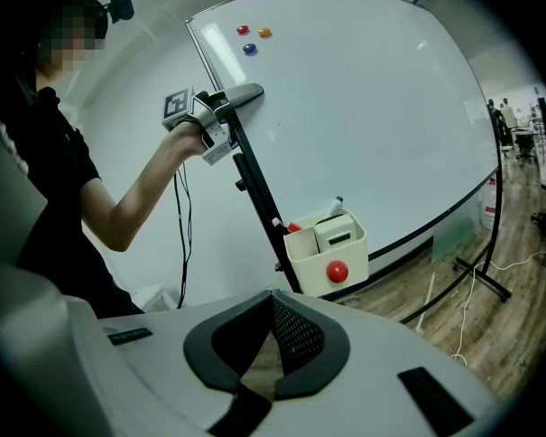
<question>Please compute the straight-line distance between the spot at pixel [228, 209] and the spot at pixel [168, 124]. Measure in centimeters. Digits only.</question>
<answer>74.5</answer>
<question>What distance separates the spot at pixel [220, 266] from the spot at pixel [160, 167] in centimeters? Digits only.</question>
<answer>95.4</answer>
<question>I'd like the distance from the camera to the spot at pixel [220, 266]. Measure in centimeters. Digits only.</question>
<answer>99.9</answer>
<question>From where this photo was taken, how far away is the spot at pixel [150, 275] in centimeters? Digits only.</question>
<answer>98.0</answer>
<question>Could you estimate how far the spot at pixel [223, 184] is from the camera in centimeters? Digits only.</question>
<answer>88.2</answer>
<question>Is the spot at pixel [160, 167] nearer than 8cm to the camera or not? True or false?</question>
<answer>false</answer>
